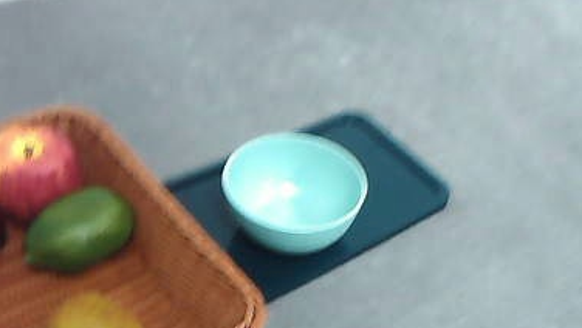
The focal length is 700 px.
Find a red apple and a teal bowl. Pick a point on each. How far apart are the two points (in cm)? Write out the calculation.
Red apple: pixel (30, 160), depth ≈ 53.6 cm
Teal bowl: pixel (294, 187), depth ≈ 65.3 cm
Difference across the image ≈ 18.6 cm
Depth difference = 65.3 - 53.6 = 11.7 cm
Total distance = √(difference across the image² + depth difference²) = √(18.6² + 11.7²) = 22.0 cm
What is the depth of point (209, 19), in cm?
85.4
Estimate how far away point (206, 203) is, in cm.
64.6
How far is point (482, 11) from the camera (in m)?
0.97
